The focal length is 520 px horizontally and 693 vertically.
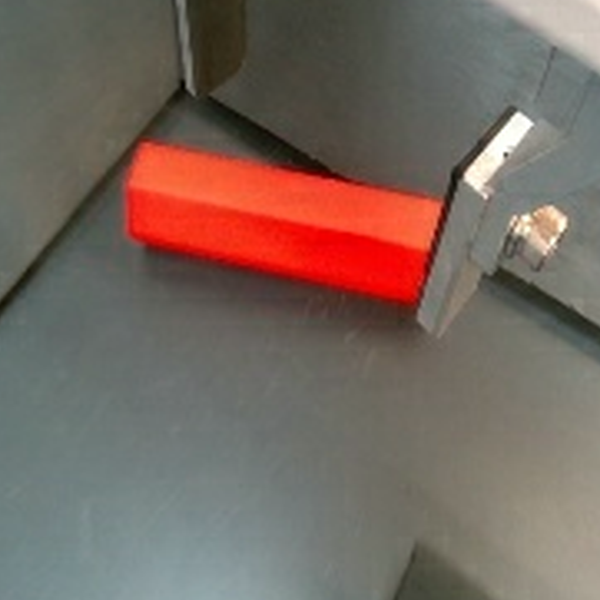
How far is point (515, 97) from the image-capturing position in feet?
0.813

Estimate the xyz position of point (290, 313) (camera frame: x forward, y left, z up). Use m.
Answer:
(0.256, 0.005, -0.005)

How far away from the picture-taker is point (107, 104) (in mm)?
281

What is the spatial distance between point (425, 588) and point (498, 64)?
0.594 feet

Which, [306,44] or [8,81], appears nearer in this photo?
[8,81]

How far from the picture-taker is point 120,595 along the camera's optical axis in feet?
0.663

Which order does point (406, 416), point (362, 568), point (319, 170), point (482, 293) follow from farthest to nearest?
point (319, 170), point (482, 293), point (406, 416), point (362, 568)

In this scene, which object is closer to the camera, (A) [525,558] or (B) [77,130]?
(A) [525,558]

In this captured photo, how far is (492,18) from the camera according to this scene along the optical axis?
249 millimetres

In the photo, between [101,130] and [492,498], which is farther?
[101,130]

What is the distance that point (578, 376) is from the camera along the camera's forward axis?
0.246 m

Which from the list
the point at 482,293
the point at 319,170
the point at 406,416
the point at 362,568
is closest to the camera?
the point at 362,568

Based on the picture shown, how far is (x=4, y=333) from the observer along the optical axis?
24.7cm

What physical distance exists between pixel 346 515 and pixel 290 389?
0.049m

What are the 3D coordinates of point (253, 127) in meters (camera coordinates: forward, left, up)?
(0.307, 0.028, 0.077)

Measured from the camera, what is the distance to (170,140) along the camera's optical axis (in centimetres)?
30.1

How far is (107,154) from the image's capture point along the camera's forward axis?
11.08 inches

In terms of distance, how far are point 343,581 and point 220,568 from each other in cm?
4.9

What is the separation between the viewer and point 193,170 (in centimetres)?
24.5

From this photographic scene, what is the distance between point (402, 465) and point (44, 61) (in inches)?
9.06

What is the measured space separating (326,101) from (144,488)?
173mm

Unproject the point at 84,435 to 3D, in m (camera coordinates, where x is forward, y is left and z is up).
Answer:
(0.228, 0.095, -0.045)
